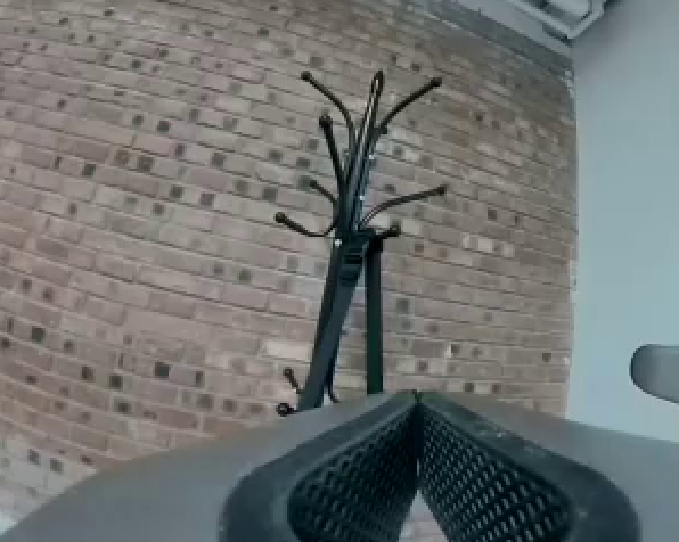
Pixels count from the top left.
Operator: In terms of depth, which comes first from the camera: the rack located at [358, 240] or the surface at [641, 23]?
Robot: the rack located at [358, 240]
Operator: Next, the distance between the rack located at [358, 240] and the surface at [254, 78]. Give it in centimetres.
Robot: 70.8cm
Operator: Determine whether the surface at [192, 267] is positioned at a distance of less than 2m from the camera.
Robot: yes
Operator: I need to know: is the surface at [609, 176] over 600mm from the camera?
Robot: yes
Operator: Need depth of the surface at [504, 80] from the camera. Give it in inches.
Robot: 45.0in
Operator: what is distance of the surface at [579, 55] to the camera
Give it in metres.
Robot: 1.187m
